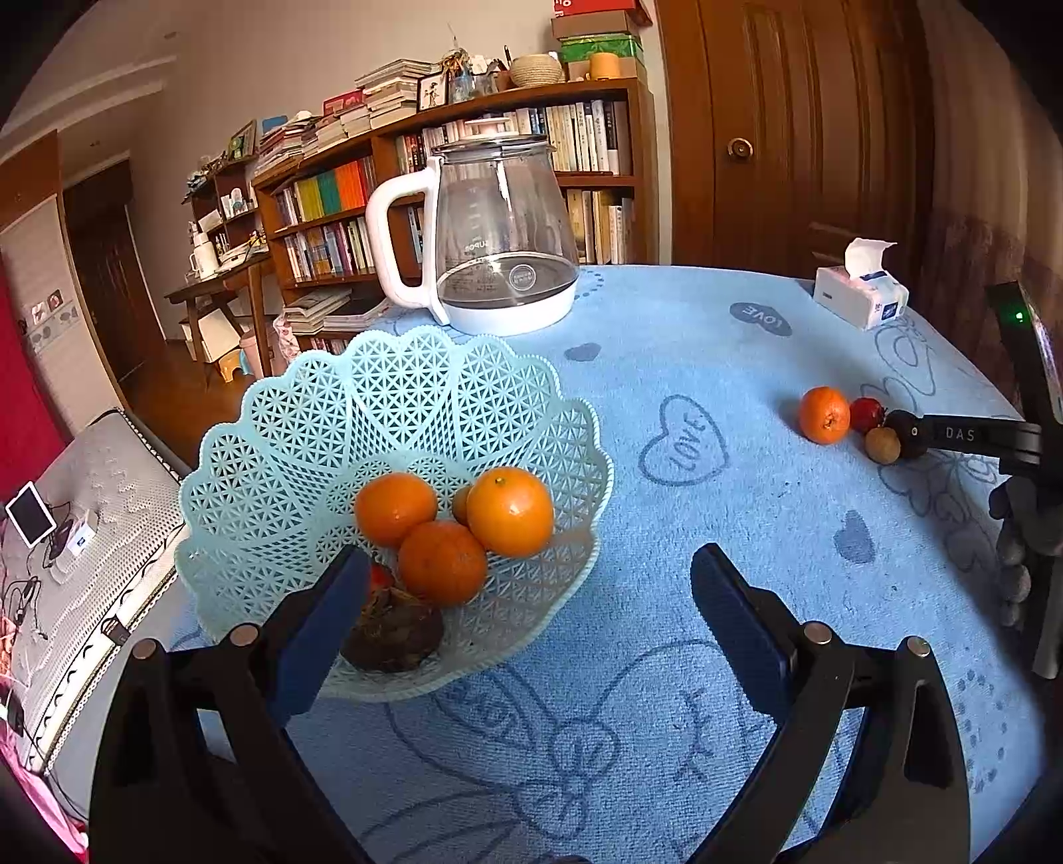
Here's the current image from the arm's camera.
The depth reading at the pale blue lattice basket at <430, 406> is twenty-six centimetres.
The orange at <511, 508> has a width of four centimetres.
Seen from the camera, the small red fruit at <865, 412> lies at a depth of twenty-two centimetres.
